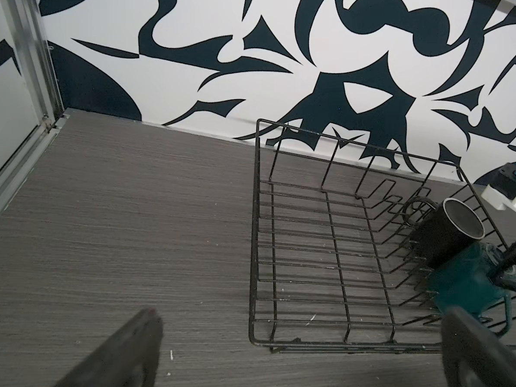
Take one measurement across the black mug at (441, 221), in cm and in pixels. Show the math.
True size ≈ 11.6 cm
Endpoints: (412, 241), (466, 205)
Size in pixels = √((466 - 412)² + (241 - 205)²) = 65 px
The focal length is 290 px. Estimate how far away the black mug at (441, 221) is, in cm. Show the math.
Distance = focal length × true size / size in pixels = 290 × 11.6 / 65 = 51.8 cm
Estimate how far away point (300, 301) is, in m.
0.430
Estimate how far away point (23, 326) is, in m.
0.305
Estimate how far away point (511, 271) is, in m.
0.394
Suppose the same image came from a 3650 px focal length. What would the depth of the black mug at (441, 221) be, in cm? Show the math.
Distance = focal length × true size / size in pixels = 3650 × 11.6 / 65 = 651.4 cm
